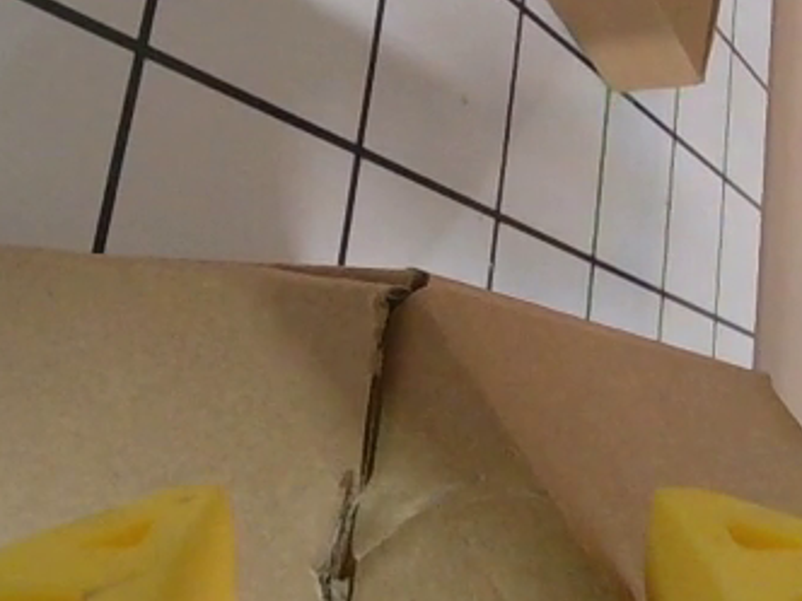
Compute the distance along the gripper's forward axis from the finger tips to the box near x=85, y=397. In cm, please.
That'd be 4.2 cm.
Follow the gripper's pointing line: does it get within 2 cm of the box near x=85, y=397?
nope
